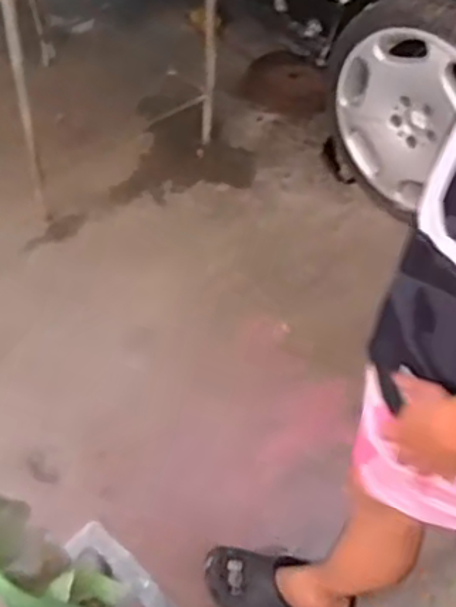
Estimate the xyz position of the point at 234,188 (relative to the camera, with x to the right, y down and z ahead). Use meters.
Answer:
(0.018, -0.337, 2.295)

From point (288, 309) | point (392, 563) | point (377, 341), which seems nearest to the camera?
point (377, 341)

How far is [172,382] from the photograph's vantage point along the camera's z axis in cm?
184.7

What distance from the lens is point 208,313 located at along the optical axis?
193.5 centimetres

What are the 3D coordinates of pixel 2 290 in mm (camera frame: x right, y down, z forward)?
(-583, -34, 2013)

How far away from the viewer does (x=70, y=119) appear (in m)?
2.449

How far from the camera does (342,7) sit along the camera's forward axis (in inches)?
81.51

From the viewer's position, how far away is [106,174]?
92.05 inches

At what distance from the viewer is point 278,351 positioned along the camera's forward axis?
6.002 feet

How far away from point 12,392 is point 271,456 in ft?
2.003

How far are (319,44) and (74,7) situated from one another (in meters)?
0.891

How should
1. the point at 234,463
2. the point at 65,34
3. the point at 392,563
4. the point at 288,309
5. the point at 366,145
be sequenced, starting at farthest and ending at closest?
the point at 65,34
the point at 366,145
the point at 288,309
the point at 234,463
the point at 392,563

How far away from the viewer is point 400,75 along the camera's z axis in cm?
199.0

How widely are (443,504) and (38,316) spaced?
1.198 metres

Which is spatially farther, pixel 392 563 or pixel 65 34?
pixel 65 34

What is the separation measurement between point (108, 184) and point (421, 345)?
154.6 cm

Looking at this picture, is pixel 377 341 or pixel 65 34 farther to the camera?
pixel 65 34

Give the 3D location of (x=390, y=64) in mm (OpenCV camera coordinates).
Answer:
(416, -615, 1999)

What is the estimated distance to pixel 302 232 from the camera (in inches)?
83.00

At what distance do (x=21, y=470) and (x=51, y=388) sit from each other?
202 millimetres

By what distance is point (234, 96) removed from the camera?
8.438ft

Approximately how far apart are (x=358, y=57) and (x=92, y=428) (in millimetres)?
1171

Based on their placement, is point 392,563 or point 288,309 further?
point 288,309
